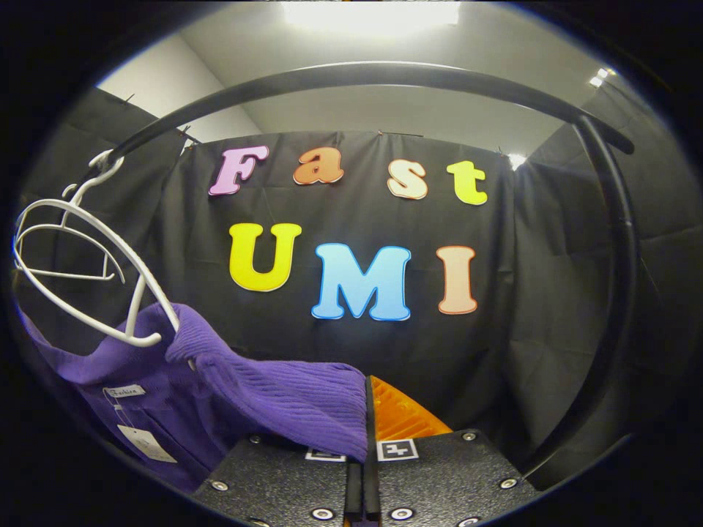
[request] The spot at pixel [287, 203] is how far from the camera, in meters?
[reply] 0.949
[request] For this image, determine the depth of the spot at pixel [238, 273]. (in meters)
[reply] 0.873
[request] Check: the spot at pixel [215, 195] nearer than 2 m to camera? Return a boolean.
[reply] True
[request] Compare the spot at pixel [250, 189] with the spot at pixel [391, 121]: which one is closer to the camera?
[reply] spot at pixel [250, 189]
[request] Distance of the spot at pixel [394, 259] from the lens, in meters?
[reply] 0.872
[request] Checking: how far is the spot at pixel [340, 327] from my camera right now, in meters?
[reply] 0.823
